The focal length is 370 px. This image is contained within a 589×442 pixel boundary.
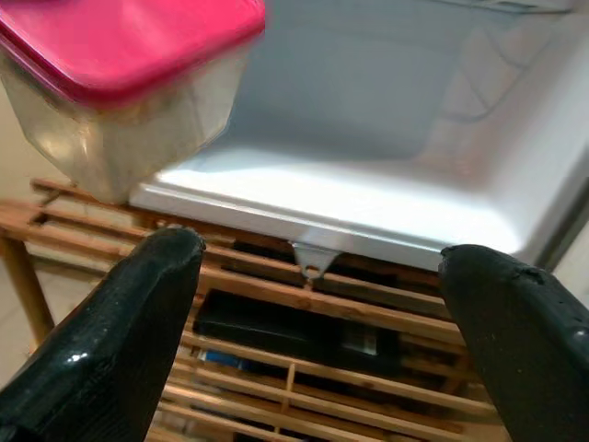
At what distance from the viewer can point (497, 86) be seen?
37.6 cm

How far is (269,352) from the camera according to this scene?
0.41 meters

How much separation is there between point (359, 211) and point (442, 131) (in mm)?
182

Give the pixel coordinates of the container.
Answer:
[119, 75]

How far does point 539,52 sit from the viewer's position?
31.0cm

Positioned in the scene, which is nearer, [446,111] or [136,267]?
[136,267]

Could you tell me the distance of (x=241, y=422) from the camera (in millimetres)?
446

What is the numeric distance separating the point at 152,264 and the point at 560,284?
8.0 cm

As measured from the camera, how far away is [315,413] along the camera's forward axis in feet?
1.39

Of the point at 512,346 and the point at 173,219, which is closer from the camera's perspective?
the point at 512,346

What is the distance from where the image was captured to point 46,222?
0.35 metres

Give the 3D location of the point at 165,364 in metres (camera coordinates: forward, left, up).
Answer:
(0.077, 0.027, -0.031)

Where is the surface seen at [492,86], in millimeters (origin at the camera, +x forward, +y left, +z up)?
(385, -207, 137)

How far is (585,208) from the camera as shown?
247 mm

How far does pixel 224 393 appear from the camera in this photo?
43.9cm

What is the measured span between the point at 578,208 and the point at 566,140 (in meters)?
0.05

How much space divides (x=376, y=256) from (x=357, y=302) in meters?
0.04
